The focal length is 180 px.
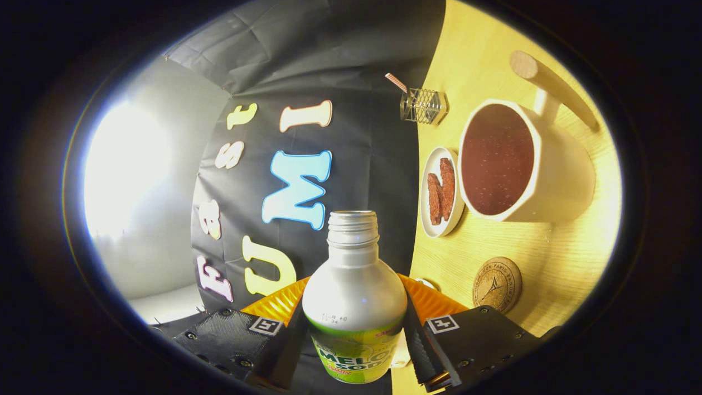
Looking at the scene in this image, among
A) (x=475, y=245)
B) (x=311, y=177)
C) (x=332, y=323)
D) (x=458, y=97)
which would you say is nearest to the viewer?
(x=332, y=323)

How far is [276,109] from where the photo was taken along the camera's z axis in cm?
84.9

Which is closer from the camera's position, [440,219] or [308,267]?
[440,219]

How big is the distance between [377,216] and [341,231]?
56.7cm

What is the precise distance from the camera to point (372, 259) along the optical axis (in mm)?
99

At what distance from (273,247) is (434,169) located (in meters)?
0.684

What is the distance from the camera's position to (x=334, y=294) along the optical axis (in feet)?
0.279

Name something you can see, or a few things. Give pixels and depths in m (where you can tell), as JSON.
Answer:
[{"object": "table", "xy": [556, 247]}, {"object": "round cork coaster", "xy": [497, 285], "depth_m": 0.161}, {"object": "small white dish", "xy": [430, 220]}, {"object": "cup", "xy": [529, 164]}, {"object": "bottle", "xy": [354, 297], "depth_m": 0.082}, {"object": "little wire holder", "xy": [423, 105]}]

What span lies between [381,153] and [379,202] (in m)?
0.225

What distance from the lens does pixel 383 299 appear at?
84mm

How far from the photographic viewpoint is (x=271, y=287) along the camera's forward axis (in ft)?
2.161

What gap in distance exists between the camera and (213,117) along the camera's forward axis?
3.118 feet

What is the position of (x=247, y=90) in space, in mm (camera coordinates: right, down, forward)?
(-654, -785, 819)

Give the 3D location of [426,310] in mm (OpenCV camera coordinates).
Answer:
(43, 75, 80)

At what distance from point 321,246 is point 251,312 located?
60.8 cm

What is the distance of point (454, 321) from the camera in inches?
2.28

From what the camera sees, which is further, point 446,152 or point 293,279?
point 293,279

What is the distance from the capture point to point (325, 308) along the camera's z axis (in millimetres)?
81
